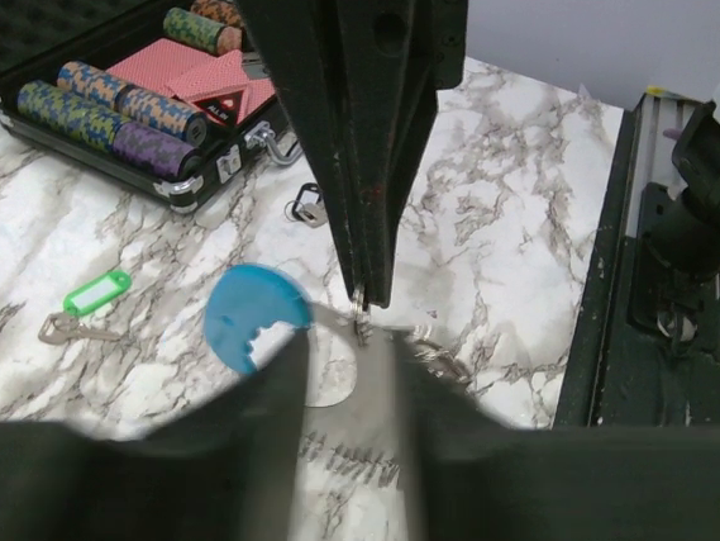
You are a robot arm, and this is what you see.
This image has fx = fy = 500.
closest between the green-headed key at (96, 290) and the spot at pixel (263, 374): The spot at pixel (263, 374).
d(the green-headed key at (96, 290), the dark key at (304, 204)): 0.18 metres.
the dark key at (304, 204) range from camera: 0.45 metres.
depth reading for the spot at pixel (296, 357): 0.12 metres.
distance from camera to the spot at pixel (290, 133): 0.51 metres.
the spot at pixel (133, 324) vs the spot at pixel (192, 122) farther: The spot at pixel (192, 122).
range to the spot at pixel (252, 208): 0.44 metres.
